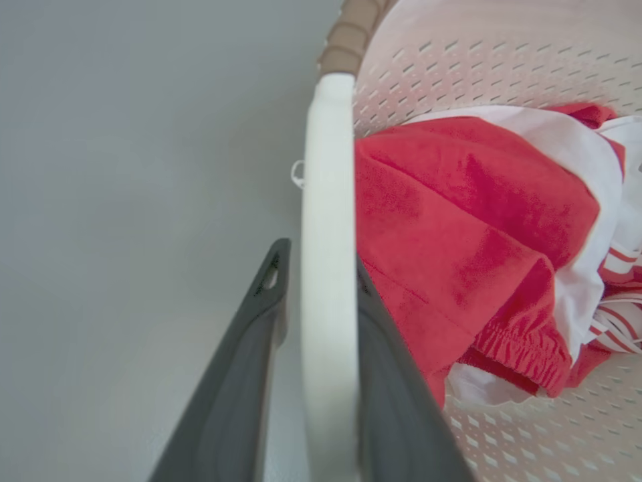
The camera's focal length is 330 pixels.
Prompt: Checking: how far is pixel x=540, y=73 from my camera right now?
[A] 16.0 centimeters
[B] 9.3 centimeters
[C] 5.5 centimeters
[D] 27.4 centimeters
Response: A

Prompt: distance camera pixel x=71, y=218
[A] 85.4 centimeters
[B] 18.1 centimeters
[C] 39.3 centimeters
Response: B

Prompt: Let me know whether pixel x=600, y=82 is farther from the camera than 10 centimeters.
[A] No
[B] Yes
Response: B

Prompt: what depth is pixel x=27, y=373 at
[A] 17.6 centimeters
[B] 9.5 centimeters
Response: A

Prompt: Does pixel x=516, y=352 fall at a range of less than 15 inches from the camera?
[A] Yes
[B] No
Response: A

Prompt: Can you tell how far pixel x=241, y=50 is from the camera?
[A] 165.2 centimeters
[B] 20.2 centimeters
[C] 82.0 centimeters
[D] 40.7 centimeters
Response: B

